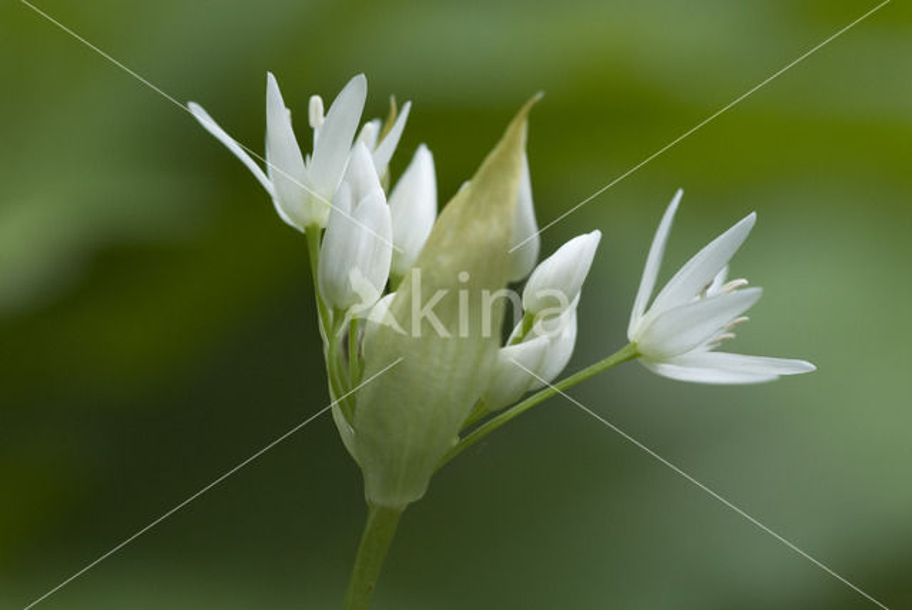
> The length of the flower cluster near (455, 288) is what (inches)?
1.6 inches
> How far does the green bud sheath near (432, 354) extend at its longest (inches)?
1.0 inches
